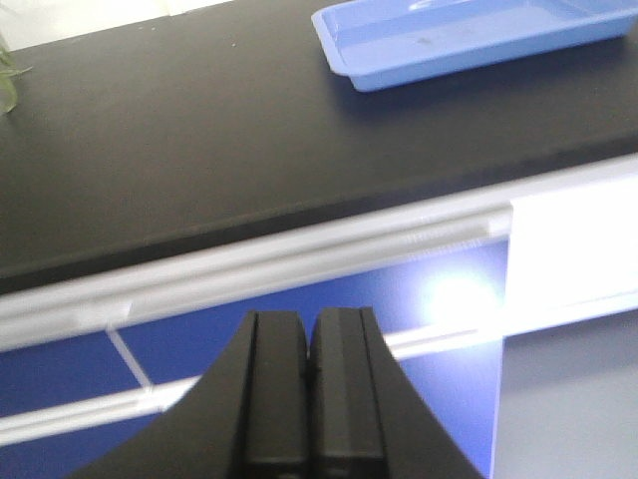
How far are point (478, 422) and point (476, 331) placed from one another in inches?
7.32

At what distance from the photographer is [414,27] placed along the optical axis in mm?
628

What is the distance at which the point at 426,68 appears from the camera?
0.485 metres

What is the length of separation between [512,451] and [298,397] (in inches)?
43.47

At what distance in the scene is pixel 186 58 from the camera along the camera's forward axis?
0.719 meters

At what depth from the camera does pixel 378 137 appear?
435mm

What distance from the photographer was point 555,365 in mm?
1133

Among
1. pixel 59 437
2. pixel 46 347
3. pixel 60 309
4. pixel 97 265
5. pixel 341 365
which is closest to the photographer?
pixel 341 365

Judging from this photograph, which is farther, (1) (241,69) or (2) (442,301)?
(1) (241,69)

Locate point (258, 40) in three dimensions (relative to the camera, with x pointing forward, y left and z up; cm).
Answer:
(71.9, 7.6, 26.1)

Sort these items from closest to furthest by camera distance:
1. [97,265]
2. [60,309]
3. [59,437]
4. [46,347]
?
[97,265] → [60,309] → [46,347] → [59,437]

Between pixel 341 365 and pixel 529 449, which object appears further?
pixel 529 449

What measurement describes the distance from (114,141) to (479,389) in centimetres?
51.4

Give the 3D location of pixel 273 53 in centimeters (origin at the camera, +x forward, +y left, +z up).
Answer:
(66.0, 4.9, 22.3)

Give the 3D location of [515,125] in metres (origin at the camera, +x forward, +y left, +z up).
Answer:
(0.406, -0.169, 0.077)

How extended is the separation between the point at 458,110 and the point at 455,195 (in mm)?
97

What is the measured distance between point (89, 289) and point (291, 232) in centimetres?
17.9

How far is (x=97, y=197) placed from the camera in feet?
1.465

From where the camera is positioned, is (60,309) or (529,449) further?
(529,449)

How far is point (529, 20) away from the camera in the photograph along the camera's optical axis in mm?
577

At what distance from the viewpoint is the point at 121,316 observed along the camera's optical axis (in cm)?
45.6

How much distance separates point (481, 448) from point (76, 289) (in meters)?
0.577

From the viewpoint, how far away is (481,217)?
0.421 metres
